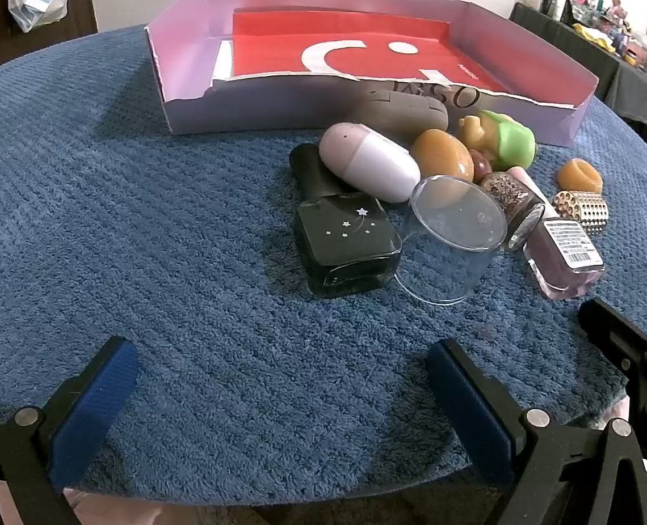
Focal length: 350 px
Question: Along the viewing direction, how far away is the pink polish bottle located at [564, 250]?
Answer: I'd say 13.0 cm.

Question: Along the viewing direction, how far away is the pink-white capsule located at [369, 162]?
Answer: I'd say 13.0 cm.

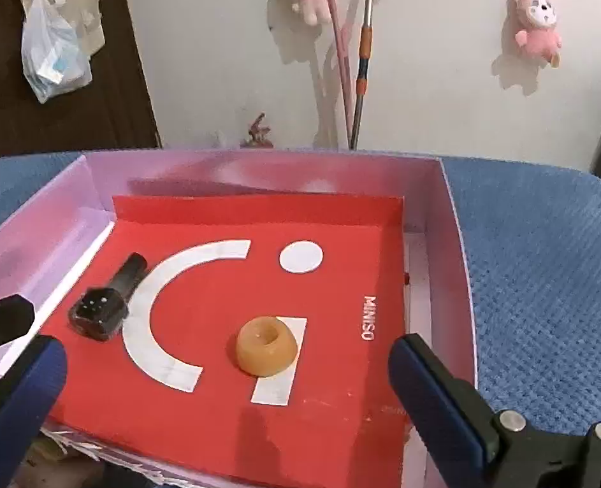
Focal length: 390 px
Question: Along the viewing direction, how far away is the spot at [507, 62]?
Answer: I'd say 108.1 cm.

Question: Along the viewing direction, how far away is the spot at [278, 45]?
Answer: I'd say 121.4 cm.

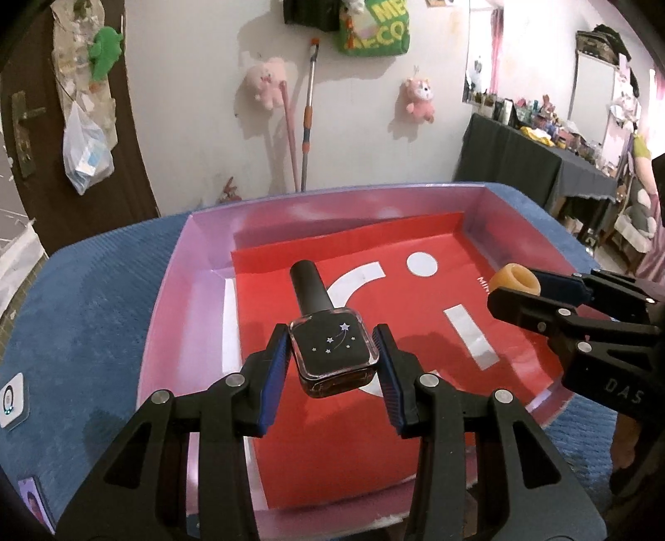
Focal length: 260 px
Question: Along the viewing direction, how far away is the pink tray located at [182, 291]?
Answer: I'd say 16.7 cm.

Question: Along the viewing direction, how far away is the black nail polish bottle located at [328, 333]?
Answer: I'd say 10.3 cm.

